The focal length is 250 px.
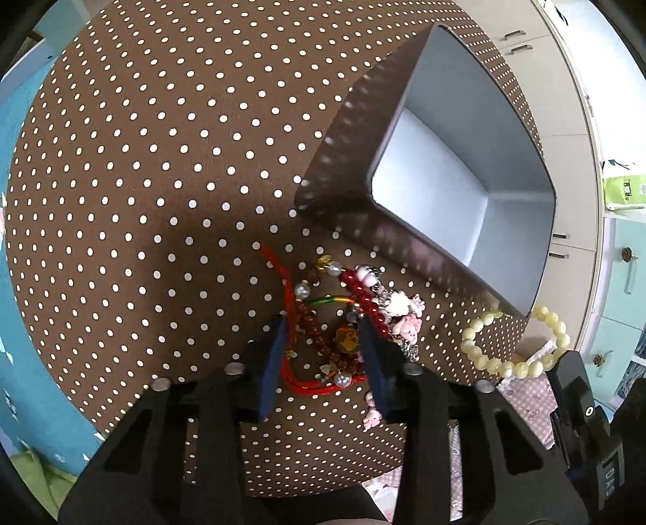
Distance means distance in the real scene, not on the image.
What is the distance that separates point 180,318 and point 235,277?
45 mm

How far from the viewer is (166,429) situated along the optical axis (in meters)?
0.046

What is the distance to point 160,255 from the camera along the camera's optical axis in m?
0.124

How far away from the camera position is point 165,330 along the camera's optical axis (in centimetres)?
13.0

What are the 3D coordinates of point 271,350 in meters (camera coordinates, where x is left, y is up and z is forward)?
(0.019, -0.034, 0.091)

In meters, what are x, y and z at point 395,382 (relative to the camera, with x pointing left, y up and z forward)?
(-0.024, -0.038, 0.071)

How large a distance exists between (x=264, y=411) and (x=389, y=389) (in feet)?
0.125

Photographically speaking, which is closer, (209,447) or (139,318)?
(209,447)

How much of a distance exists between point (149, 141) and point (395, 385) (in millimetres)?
170

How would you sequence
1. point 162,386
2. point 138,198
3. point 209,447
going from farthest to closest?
point 138,198 → point 162,386 → point 209,447

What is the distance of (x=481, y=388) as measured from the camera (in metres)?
0.060

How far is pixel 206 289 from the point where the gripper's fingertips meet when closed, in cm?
7.1

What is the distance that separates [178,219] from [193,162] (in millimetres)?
34

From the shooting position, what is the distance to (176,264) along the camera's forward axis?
128 millimetres

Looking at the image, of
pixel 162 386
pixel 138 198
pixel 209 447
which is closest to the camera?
pixel 209 447

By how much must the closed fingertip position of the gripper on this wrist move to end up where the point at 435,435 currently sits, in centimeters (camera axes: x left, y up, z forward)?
(-2.6, -0.5, -8.8)

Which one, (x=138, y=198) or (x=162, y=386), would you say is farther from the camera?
(x=138, y=198)

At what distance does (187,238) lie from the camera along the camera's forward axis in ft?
0.422

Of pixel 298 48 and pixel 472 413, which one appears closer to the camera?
pixel 472 413

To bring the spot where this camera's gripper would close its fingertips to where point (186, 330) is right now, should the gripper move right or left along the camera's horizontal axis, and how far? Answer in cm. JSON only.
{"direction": "left", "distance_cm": 8.4}

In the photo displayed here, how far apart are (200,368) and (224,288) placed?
0.059 meters

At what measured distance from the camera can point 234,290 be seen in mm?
144

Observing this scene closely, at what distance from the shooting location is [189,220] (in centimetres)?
12.8

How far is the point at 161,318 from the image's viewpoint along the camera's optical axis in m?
0.128

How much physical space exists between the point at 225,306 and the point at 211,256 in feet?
0.103

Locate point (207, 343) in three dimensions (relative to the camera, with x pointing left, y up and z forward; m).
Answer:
(0.073, -0.052, 0.141)
